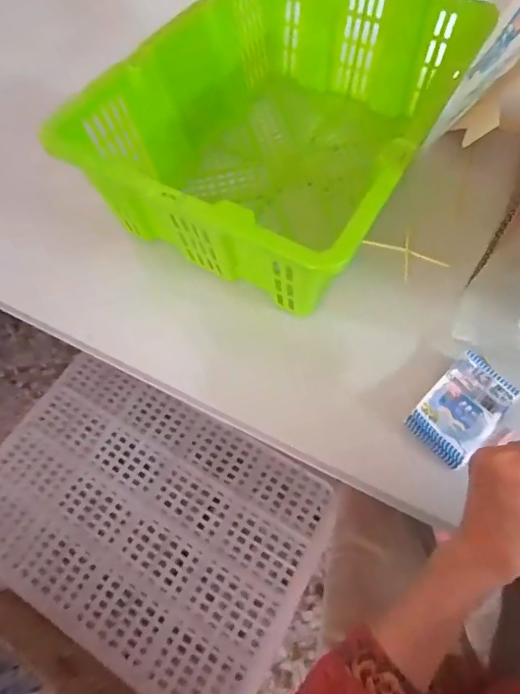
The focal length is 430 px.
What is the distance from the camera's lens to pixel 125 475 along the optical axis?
77.8 centimetres

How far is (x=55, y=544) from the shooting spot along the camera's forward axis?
0.729m

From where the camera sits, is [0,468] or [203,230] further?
[0,468]

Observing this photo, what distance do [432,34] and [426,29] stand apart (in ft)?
0.038

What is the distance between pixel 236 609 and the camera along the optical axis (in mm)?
690

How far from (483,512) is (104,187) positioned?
48.5 centimetres

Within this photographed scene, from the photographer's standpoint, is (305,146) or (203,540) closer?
(305,146)

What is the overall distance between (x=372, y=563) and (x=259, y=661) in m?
0.279

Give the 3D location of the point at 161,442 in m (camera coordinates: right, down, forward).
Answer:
(-0.179, 0.173, 0.806)

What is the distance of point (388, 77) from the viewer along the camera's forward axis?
0.635 meters

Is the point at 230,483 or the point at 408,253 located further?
the point at 230,483

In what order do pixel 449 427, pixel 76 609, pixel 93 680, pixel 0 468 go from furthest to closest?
pixel 0 468, pixel 76 609, pixel 93 680, pixel 449 427

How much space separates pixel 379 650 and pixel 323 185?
53.4 centimetres

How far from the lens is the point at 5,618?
632 mm

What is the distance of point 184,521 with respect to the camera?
750 millimetres

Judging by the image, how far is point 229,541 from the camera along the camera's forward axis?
28.84 inches

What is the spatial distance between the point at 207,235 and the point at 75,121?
0.592 feet

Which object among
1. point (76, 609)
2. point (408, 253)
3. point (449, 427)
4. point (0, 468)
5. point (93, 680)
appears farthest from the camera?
point (0, 468)

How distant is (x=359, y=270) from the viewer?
21.60 inches

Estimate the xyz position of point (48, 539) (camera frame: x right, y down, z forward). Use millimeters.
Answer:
(-344, 312, 731)

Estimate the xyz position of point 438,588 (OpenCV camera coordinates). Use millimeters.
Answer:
(131, 175, 321)

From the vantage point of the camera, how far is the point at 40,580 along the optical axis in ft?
2.334

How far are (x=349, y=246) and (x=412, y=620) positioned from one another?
0.293m
